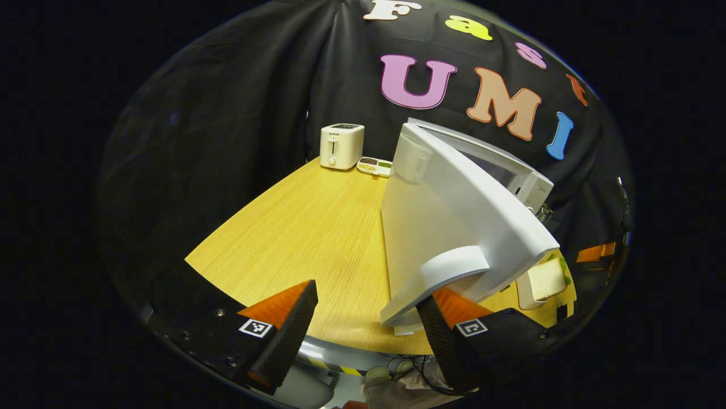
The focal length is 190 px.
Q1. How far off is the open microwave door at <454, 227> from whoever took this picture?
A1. The camera sees the open microwave door at <454, 227> at a depth of 13.4 cm.

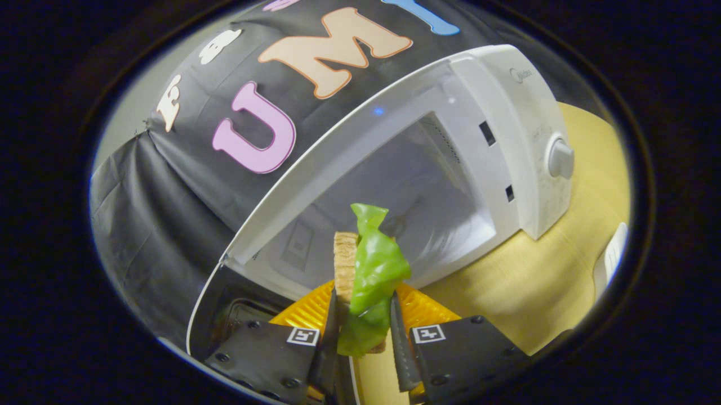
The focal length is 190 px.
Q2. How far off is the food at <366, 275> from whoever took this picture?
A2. The camera sees the food at <366, 275> at a depth of 10.5 cm.

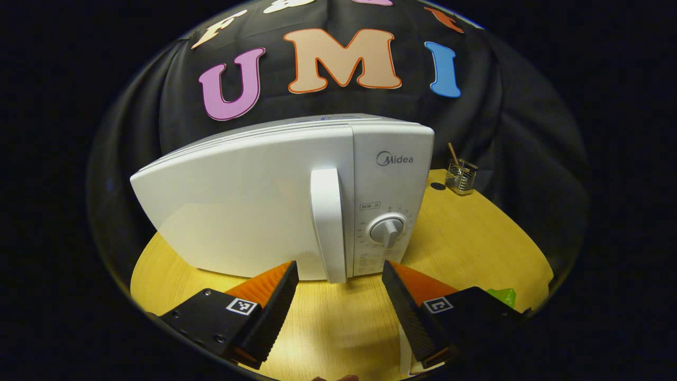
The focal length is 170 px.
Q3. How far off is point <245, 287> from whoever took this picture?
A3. The camera sees point <245, 287> at a depth of 8.7 cm.

